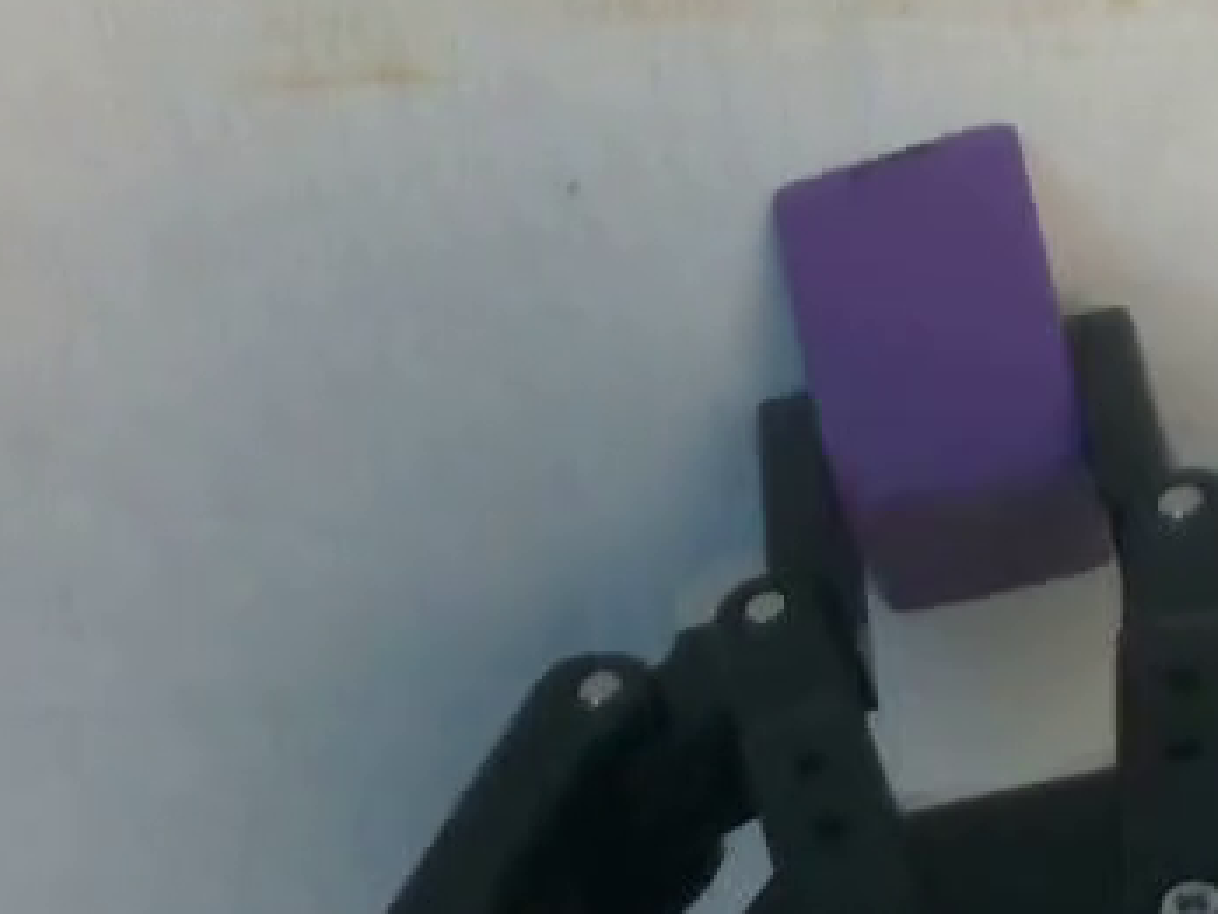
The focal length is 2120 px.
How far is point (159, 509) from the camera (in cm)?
27.6
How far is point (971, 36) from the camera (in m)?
0.234
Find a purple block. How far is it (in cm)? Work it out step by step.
Location: (936, 351)
Edges: (818, 400), (1064, 342)
Span in the image = √((1064 - 818)² + (400 - 342)²) = 253 px
Actual span ≈ 2.7 cm
Distance = focal length × actual span / span in the image = 2120 × 2.7 / 253 = 22.6 cm
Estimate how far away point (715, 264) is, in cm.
25.1
